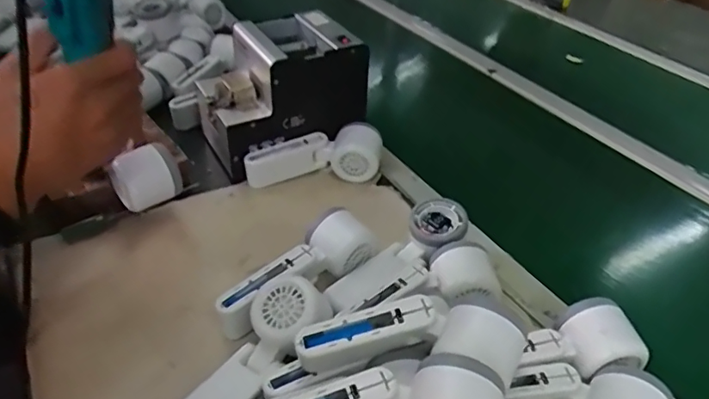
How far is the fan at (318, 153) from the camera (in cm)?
63.4
